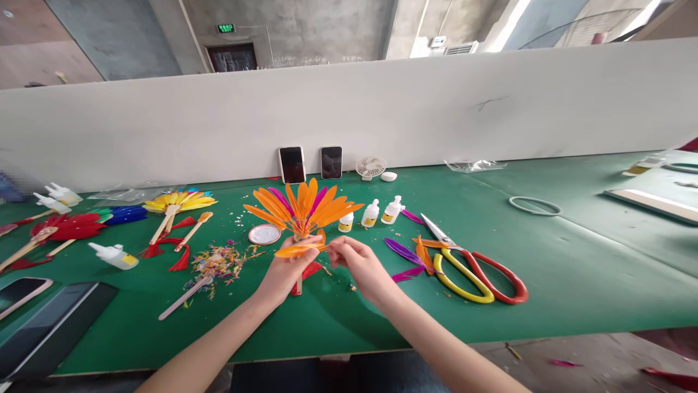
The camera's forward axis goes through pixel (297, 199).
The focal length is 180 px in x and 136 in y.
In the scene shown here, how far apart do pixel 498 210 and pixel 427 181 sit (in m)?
0.211

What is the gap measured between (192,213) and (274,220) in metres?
0.365

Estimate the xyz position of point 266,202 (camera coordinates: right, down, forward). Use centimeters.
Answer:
(-4.8, 0.7, 27.5)

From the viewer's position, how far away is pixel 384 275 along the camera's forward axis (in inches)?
8.67

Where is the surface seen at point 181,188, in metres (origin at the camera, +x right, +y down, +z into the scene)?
(-0.439, -0.051, 0.666)

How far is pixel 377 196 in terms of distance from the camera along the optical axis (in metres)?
0.539

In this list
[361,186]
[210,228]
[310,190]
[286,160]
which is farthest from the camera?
[286,160]

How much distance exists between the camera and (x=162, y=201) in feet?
1.791

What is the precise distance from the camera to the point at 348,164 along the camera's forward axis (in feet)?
2.312

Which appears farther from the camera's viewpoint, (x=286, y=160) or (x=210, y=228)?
(x=286, y=160)

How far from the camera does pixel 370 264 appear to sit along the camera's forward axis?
229mm

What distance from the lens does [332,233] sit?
16.18 inches

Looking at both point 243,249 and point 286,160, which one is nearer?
point 243,249

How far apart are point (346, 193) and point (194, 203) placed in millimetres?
481

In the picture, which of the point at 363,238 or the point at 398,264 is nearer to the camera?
the point at 398,264

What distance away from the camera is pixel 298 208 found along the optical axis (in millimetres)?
285

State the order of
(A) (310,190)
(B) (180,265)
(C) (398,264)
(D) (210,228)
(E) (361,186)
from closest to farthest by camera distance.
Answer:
(A) (310,190)
(C) (398,264)
(B) (180,265)
(D) (210,228)
(E) (361,186)

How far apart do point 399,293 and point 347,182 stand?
0.489m

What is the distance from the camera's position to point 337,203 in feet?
0.912

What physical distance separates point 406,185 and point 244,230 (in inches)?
21.71

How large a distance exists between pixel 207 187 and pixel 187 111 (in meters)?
0.332

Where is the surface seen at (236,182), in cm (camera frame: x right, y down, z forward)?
(-24.3, -8.5, 70.3)

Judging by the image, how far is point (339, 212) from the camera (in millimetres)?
285
